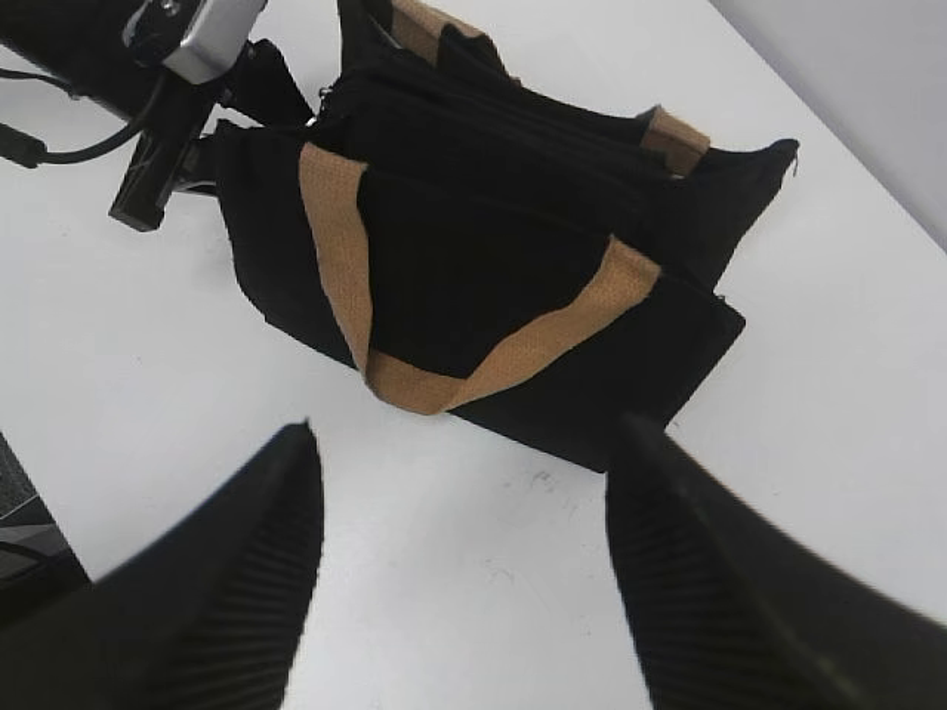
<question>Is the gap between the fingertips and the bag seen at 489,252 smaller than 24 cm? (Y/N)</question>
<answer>Y</answer>
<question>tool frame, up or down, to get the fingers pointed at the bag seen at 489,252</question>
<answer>down</answer>
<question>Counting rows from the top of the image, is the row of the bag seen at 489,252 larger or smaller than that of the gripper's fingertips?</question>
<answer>smaller</answer>
